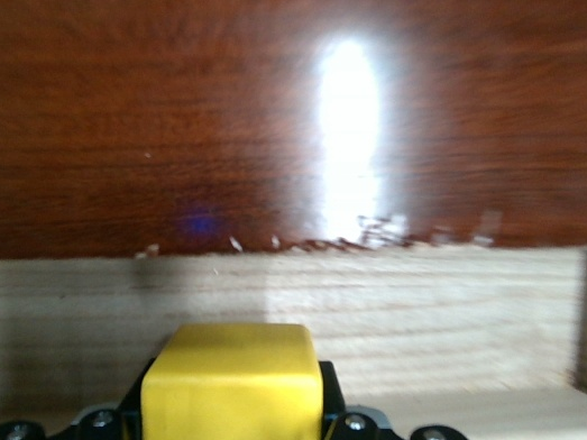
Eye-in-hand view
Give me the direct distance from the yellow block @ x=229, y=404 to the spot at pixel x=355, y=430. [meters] Around 0.034m.
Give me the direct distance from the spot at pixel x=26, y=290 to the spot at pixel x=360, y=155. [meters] Around 0.156m.
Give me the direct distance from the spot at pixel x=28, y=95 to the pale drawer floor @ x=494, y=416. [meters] Around 0.218m.
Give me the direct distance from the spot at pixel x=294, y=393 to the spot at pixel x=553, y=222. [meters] Around 0.086m.
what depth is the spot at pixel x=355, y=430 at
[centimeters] Maybe 11.1cm.
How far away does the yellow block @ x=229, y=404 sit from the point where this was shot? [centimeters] Looks like 11.7cm.
